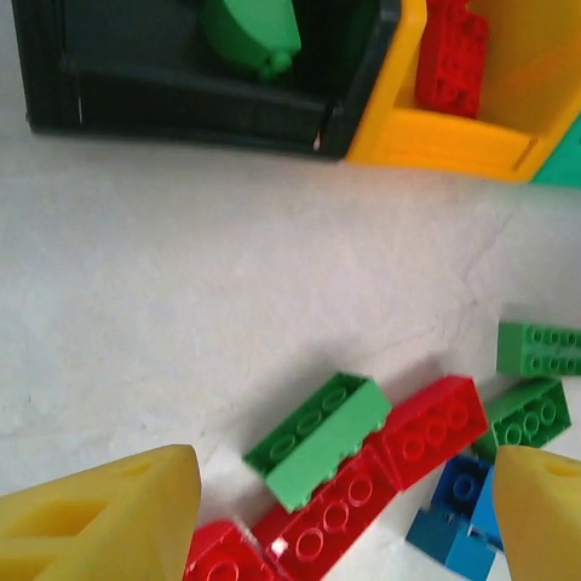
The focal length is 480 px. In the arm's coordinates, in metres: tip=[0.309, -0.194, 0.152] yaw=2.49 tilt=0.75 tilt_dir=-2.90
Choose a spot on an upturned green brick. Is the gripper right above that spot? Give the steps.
Upturned green brick: at (318, 438)
Going straight down, the gripper lands at: (190, 402)
Error right in the picture: about 0.047 m
Error up in the picture: about -0.015 m
Picture right, in the arm's axes = (cos(yaw), sin(yaw)) = (cos(2.49), sin(2.49)) = (-0.795, 0.606)
Picture up, in the arm's axes = (-sin(yaw), cos(yaw)) = (-0.606, -0.795)
Move = error right * picture right + error up * picture up = 0.047 * (-0.795, 0.606) + (-0.015) * (-0.606, -0.795) = (-0.028, 0.040) m
New position = tip + move = (0.309, -0.194) + (-0.028, 0.040) = (0.281, -0.154) m
Distance to move = sqrt((-0.028)^2 + 0.040^2) = 0.049 m
Lined up (within 0.02 m)? 0.049 >= 0.02, so no
